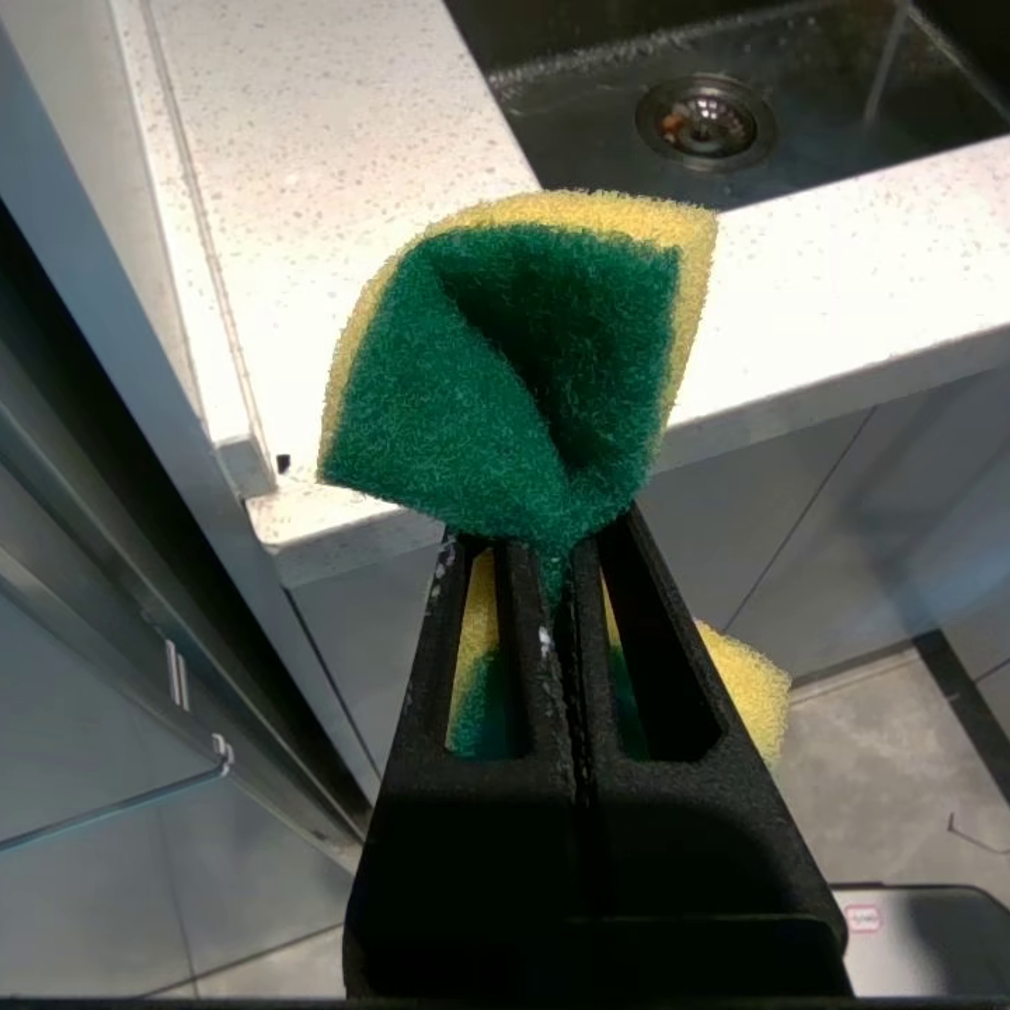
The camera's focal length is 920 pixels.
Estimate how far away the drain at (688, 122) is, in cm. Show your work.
Physical size: about 11.9 cm
Edges: (637, 122), (776, 122)
Size in pixels = 776 - 637 = 139 px
Depth = focal length * physical size / size in pixels = 920 * 11.9 / 139 = 78.8 cm
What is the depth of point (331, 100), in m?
0.44
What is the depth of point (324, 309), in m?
0.39
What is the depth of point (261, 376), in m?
0.37
